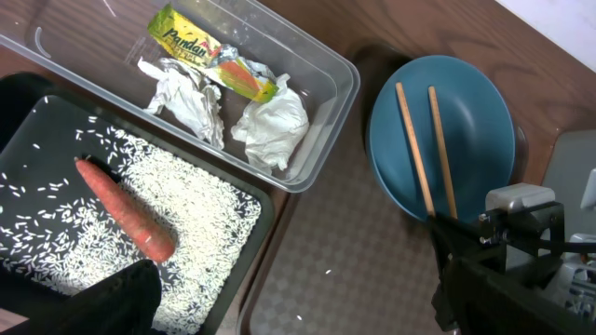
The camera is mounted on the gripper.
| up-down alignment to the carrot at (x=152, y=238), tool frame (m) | down: 0.119 |
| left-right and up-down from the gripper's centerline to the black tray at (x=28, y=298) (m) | left: 0.250, down: 0.158 |
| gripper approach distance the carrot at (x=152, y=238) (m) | 0.162 |
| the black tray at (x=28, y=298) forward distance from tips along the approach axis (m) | 0.124 |
